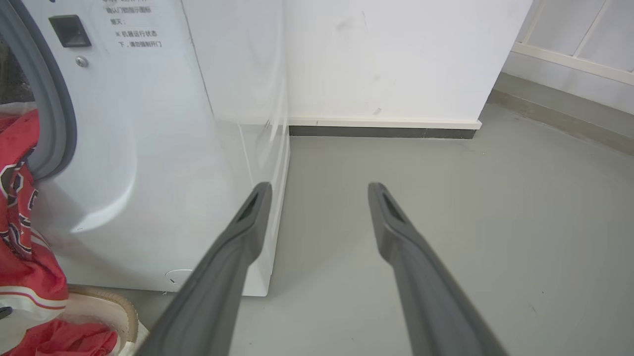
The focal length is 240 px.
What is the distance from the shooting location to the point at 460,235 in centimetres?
61.6

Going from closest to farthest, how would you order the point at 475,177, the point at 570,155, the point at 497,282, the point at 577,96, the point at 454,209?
1. the point at 497,282
2. the point at 454,209
3. the point at 475,177
4. the point at 570,155
5. the point at 577,96

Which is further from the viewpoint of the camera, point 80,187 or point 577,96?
point 577,96

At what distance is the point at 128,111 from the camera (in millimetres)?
200

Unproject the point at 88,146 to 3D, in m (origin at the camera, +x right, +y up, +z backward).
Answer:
(-0.243, 0.029, -0.253)

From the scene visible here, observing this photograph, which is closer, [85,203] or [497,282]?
[85,203]

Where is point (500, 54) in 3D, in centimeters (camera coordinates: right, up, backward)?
(56.4, 36.3, -72.5)

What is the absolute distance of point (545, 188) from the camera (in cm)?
74.3

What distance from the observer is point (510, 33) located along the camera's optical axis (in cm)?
68.5

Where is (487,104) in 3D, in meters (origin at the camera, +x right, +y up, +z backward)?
(0.826, 0.335, -1.153)

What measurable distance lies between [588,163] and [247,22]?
1205 millimetres

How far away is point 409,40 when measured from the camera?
71.7cm

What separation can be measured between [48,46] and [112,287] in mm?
496

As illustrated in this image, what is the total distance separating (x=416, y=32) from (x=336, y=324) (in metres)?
0.785

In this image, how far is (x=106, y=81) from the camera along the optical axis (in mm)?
202

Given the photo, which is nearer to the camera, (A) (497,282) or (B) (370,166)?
(A) (497,282)

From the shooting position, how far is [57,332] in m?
0.357

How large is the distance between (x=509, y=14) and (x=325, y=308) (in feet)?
2.958

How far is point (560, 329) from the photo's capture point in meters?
0.452

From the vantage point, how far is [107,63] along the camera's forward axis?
0.191 metres

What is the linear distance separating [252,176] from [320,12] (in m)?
0.583

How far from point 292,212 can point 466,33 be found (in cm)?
71.8

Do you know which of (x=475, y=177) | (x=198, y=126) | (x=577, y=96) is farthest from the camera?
(x=577, y=96)
